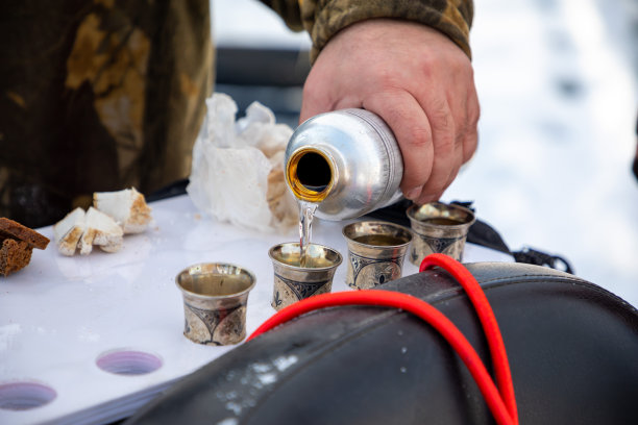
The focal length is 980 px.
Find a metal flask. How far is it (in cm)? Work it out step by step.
Location: (344, 164)
Edge pixels: (286, 153), (402, 174)
Size in pixels = sqrt((402 - 286)^2 + (174 - 153)^2) = 118 px
True size: about 6.9 cm
Distance = focal length * true size / size in pixels = 980 * 6.9 / 118 = 57.3 cm
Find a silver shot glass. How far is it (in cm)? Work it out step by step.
Location: (215, 302)
Edge pixels: (215, 263), (215, 345)
Size in pixels = 345 - 263 = 82 px
True size: about 4.6 cm
Distance = focal length * true size / size in pixels = 980 * 4.6 / 82 = 55.0 cm
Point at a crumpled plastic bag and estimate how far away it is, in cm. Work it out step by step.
Location: (242, 168)
Edge pixels: (220, 93), (261, 230)
Size in pixels = sqrt((261 - 220)^2 + (230 - 93)^2) = 143 px
True size: about 10.5 cm
Distance = focal length * true size / size in pixels = 980 * 10.5 / 143 = 72.0 cm
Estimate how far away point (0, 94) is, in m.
0.747
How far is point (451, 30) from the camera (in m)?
0.657
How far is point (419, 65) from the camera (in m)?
0.625
